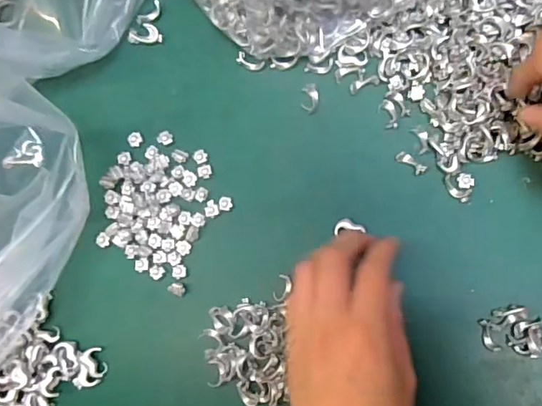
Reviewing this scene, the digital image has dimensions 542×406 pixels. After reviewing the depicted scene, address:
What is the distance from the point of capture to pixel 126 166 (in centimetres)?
34.9

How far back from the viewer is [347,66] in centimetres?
32.5

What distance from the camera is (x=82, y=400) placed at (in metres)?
0.33

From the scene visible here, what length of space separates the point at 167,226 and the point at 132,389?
0.11m

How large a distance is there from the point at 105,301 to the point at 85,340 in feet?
0.10

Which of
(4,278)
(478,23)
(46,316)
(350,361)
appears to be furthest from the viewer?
(46,316)

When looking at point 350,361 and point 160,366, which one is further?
point 160,366

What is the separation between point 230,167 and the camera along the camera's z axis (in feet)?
1.10

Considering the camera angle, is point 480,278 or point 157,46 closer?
point 480,278

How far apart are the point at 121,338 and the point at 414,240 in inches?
8.08

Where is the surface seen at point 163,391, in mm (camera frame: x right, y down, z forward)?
(-70, 125, 319)

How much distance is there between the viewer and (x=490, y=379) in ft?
0.88

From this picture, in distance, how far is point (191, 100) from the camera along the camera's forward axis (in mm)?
353

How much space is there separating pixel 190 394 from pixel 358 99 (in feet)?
0.72

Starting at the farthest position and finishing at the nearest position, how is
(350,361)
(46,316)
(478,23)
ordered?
(46,316), (478,23), (350,361)

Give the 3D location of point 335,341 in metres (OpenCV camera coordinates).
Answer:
(0.031, 0.066, 0.223)

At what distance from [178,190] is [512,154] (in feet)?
0.71

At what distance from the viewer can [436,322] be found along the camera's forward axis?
28.4 centimetres

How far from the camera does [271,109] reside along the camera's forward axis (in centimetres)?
33.7

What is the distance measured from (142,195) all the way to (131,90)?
75 millimetres

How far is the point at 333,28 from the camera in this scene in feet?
1.08

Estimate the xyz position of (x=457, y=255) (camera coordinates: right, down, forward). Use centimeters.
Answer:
(11.6, 3.3, 29.1)
